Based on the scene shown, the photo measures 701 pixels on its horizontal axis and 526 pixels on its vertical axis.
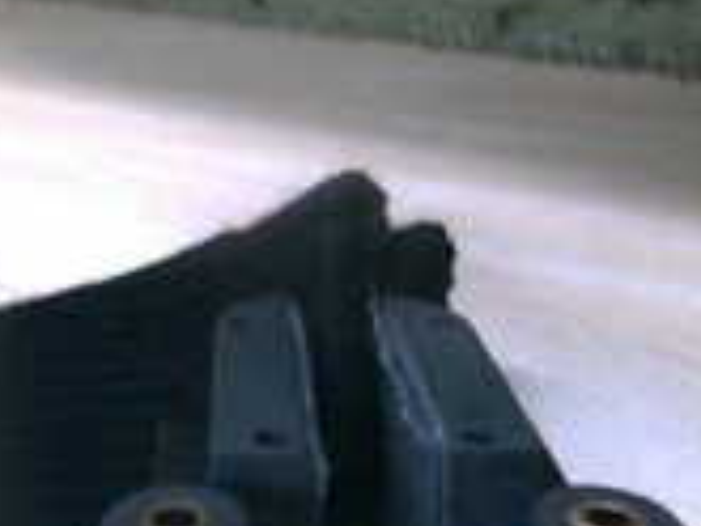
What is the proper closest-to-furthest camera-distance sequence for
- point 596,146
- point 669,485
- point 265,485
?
1. point 265,485
2. point 669,485
3. point 596,146

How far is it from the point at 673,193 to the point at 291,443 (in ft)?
0.28

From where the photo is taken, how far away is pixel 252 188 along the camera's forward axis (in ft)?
0.54

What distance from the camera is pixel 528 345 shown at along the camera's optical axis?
0.13 meters

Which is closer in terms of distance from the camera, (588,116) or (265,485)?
(265,485)

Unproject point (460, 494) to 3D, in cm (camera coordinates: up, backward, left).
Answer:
(-1.9, -7.6, -0.9)

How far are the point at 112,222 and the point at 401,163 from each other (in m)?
0.06

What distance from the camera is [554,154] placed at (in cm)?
15.0

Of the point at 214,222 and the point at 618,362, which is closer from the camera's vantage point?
the point at 618,362

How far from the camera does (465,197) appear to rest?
0.15 meters

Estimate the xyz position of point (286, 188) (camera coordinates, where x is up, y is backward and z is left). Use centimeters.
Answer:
(1.3, -16.3, 1.2)

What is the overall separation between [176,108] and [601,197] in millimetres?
86

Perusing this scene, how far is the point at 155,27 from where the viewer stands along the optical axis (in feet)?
0.66

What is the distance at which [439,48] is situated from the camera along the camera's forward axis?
6.71 inches

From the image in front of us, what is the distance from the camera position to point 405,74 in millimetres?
170

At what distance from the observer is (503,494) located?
7.6 centimetres

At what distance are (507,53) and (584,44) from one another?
0.01 m

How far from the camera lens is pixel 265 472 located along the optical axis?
7.4cm

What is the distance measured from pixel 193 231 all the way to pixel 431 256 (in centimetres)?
5.9

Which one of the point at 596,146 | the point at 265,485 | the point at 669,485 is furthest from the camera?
the point at 596,146

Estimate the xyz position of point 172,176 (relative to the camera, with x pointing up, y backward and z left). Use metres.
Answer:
(0.016, -0.174, 0.034)

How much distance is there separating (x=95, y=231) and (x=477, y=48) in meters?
0.08

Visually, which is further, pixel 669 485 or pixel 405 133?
pixel 405 133
